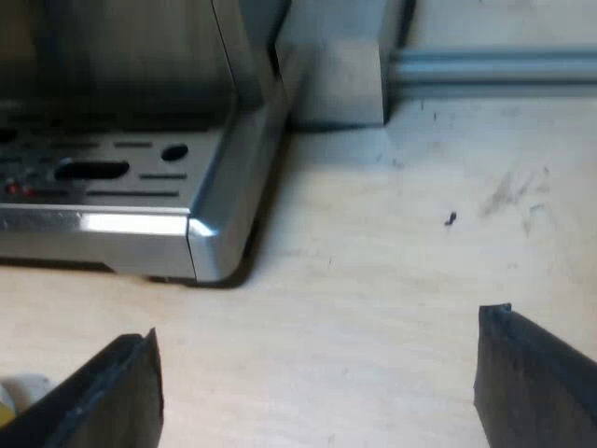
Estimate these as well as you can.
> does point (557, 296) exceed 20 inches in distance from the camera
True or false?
false
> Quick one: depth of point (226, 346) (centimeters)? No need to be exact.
35 centimeters from the camera.
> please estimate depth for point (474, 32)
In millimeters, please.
About 523 millimeters from the camera.
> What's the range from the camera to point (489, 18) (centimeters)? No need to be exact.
It's about 53 centimeters away.
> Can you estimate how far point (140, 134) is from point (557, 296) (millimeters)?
297 millimeters
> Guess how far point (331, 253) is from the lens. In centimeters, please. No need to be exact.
About 38 centimeters.
